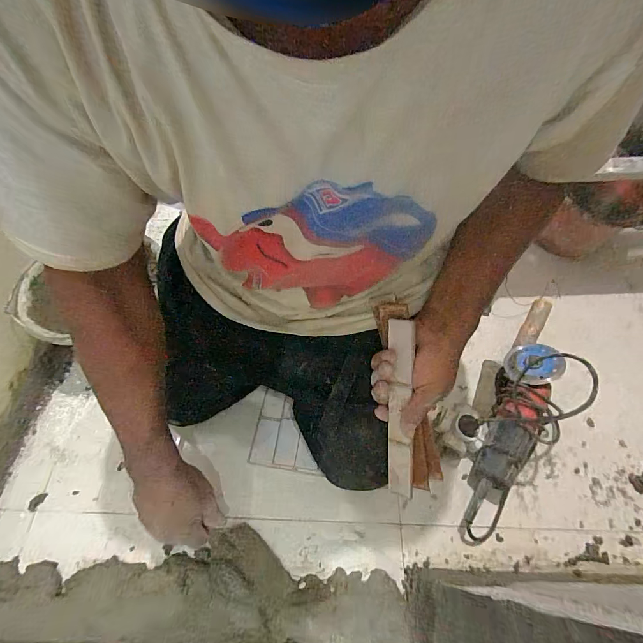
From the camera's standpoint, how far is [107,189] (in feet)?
0.849

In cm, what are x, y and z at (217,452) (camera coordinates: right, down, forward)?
(-18.4, 23.1, 62.9)

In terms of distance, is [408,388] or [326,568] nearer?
[408,388]

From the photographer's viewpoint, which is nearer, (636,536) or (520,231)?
(520,231)

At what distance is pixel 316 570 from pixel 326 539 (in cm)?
4.4

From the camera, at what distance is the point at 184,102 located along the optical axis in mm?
193

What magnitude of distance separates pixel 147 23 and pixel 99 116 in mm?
60

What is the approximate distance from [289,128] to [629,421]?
819mm

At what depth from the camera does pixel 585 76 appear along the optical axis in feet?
0.685

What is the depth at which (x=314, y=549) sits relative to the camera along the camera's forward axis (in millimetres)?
560

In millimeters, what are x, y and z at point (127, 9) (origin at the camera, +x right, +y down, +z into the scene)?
(-87, -141, 161)

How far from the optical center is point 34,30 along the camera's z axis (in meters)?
0.164

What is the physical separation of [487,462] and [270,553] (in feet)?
1.223

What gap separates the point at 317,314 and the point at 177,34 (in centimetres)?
35.4

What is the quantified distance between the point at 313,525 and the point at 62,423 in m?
0.496

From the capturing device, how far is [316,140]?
0.701 feet

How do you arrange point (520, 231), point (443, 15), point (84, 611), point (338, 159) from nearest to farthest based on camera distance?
point (443, 15) < point (338, 159) < point (520, 231) < point (84, 611)

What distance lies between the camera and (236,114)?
198 mm

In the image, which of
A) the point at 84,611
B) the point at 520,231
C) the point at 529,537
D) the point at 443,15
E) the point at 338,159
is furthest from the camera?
the point at 529,537

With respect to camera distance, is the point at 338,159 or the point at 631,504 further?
the point at 631,504

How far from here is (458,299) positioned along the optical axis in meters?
0.407

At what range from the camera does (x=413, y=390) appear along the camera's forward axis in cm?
42.2

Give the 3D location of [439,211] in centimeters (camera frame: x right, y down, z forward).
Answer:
(9.4, -8.8, 28.5)
